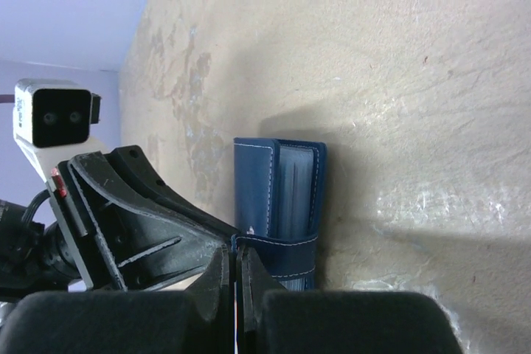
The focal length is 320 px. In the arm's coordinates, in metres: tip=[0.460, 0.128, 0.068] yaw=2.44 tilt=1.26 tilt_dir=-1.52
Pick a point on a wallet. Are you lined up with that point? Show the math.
Wallet: at (279, 165)
Going straight down, the gripper lands at: (310, 251)
Gap right in the picture ≈ 0.004 m
Gap up in the picture ≈ 0.044 m
Picture right, in the arm's axes = (cos(yaw), sin(yaw)) = (cos(2.44), sin(2.44)) = (-0.764, 0.645)
Picture up, in the arm's axes = (-sin(yaw), cos(yaw)) = (-0.645, -0.764)
Move = gap right × picture right + gap up × picture up = 0.004 × (-0.764, 0.645) + 0.044 × (-0.645, -0.764) = (-0.031, -0.031) m
Goal = tip + move = (0.460, 0.128) + (-0.031, -0.031) = (0.429, 0.097) m
Length of the move = √((-0.031)² + (-0.031)²) = 0.044 m
Lined up (within 0.02 m)? 0.044 ≥ 0.02, so no
